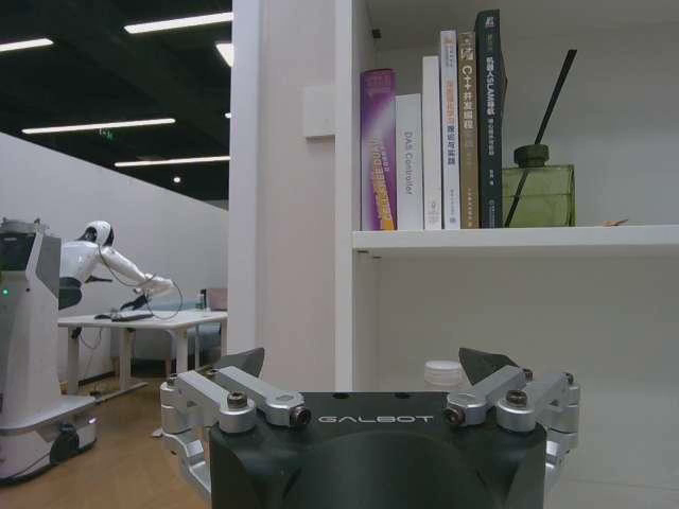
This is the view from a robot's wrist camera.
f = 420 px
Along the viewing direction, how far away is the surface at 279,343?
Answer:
~71.3 cm
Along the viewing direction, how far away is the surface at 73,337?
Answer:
~304.0 cm
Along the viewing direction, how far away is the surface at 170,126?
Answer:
~680.2 cm
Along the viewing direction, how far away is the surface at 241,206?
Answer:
~71.9 cm
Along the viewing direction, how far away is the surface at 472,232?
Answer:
~41.5 cm
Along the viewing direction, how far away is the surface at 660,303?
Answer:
~59.1 cm
